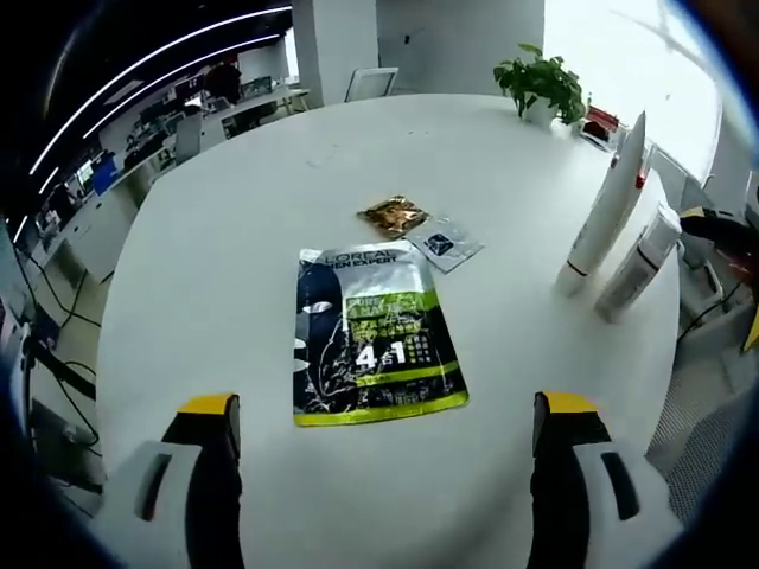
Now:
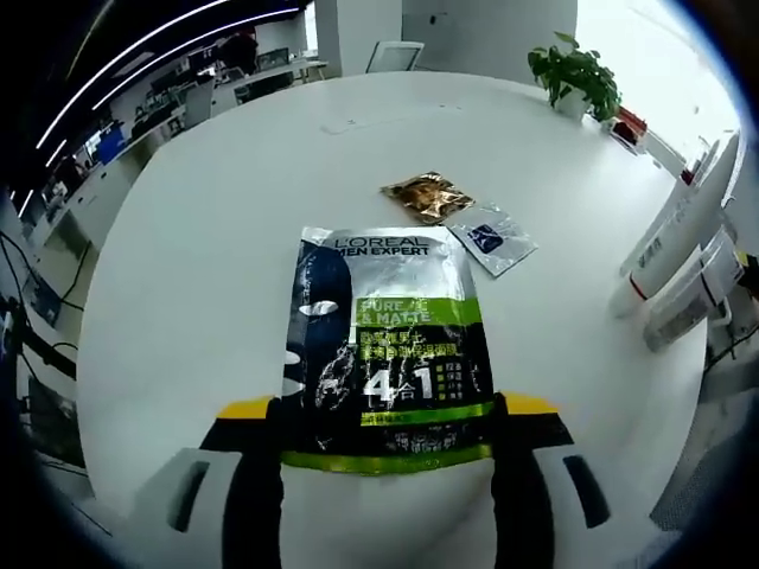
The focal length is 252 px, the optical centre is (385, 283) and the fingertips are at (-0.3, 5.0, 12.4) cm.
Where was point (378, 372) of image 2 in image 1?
[365, 348]
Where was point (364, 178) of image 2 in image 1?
[343, 202]
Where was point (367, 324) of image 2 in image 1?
[354, 315]
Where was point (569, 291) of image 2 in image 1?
[516, 278]
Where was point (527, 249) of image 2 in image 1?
[474, 248]
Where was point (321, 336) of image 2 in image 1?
[321, 327]
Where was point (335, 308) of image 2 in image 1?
[329, 306]
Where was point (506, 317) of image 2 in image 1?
[459, 302]
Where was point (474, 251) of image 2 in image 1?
[429, 255]
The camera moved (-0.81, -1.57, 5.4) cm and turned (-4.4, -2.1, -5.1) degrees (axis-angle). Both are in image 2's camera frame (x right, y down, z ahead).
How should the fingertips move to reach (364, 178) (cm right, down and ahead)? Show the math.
Match in image 1: (343, 202)
Lens distortion: small
With the camera's turn undone = (343, 202) rotated by (4.4, 2.1, 5.1) degrees = (360, 177)
Parallax in x = 360 - 364 = -4 px, too small to triangulate
Depth: about 23.3 cm
Right of the camera: about -2.1 cm
Down from the camera: about -10.4 cm
From the fingertips = (right, down, depth) - fingertips = (-2.1, -10.4, 23.3) - (-0.3, 5.0, 12.4) = (-1.8, -15.4, 10.9) cm
Would closing now pinch that exact spot? no
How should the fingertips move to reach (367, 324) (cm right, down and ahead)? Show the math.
Match in image 1: (354, 315)
Lens distortion: small
With the camera's turn undone = (354, 315) rotated by (4.4, 2.1, 5.1) degrees = (362, 293)
Parallax in y = 293 - 324 = -31 px
Pixels from centre = 293 - 283 = 10 px
Depth = (focal length * move down - pixels from centre * move ahead) / parallax = (252 * (-1.57) - 10 * 5.4) / (-31) = (-395.64 - 54) / (-31) = -449.64 / (-31) = 14.5 cm
Right of the camera = (x - centre x) * depth / focal length = (367 - 385) * 14.5 / 252 = -1.0 cm
Down from the camera = (y - centre y) * depth / focal length = (324 - 283) * 14.5 / 252 = 2.4 cm
From the fingertips = (right, down, depth) - fingertips = (-1.0, 2.4, 14.5) - (-0.3, 5.0, 12.4) = (-0.7, -2.6, 2.1) cm
Would closing now pinch that exact spot? no
